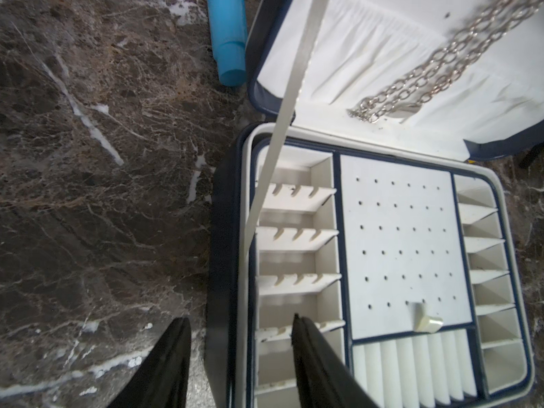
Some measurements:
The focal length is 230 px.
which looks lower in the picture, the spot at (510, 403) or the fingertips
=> the spot at (510, 403)
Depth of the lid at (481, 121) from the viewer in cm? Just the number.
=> 17.3
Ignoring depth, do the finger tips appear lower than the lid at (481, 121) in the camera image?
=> yes
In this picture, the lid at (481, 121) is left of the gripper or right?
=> right
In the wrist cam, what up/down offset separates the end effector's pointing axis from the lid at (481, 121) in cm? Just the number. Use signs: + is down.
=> -5.9
